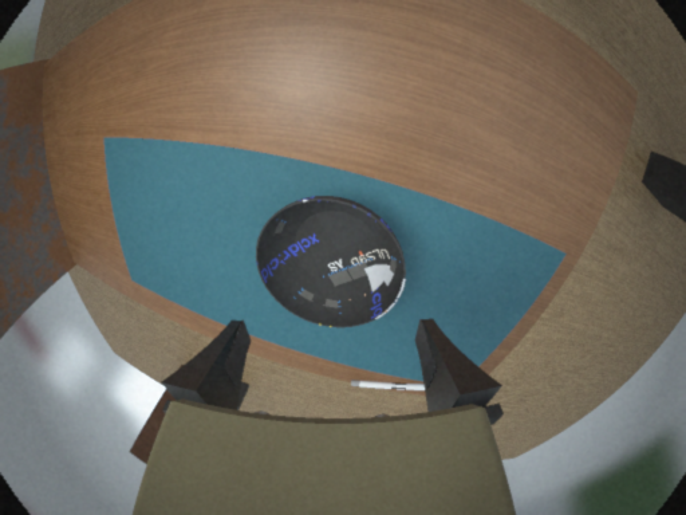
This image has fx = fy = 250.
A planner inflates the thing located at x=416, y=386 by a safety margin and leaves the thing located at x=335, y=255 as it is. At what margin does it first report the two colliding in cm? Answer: 17
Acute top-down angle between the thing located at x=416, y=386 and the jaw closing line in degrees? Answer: 2
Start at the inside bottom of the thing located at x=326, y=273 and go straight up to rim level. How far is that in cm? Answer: 4
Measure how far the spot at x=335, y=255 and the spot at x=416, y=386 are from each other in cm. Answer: 25
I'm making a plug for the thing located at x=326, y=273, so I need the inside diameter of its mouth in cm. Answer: 13
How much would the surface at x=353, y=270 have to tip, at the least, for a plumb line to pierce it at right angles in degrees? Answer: 0
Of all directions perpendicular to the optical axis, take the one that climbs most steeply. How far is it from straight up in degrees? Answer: 57
